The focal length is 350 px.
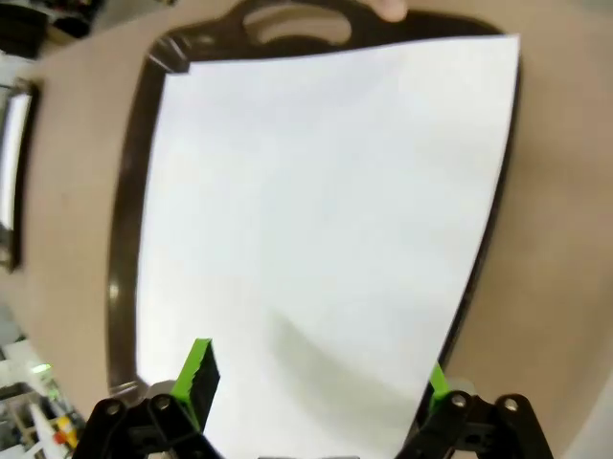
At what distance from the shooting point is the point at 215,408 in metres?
0.26

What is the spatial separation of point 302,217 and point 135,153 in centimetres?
17.0

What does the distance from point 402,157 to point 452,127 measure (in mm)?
32

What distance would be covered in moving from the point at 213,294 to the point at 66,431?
3.049 ft

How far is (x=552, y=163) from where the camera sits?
146 millimetres

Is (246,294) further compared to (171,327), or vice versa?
(171,327)

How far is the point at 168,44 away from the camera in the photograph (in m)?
0.24

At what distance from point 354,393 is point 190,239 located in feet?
0.54

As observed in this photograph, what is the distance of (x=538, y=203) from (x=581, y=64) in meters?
0.09

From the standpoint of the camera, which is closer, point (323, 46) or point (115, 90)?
point (323, 46)

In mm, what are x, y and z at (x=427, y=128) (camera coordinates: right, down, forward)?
(64, -60, 172)

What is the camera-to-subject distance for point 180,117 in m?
0.26

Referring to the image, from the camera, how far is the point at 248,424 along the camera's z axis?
0.796ft

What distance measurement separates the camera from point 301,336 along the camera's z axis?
0.703ft

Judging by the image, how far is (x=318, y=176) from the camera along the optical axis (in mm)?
203

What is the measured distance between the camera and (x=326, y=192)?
0.20 metres

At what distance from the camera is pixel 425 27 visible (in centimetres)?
15.2

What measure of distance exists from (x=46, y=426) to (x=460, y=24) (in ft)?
5.03

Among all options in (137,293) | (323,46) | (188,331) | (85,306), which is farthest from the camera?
(85,306)

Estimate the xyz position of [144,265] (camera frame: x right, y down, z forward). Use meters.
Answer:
(-0.149, 0.022, 0.291)

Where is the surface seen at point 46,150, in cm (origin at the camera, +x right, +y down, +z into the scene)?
(-41.3, -14.3, 42.2)

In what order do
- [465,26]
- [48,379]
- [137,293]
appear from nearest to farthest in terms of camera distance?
1. [465,26]
2. [137,293]
3. [48,379]
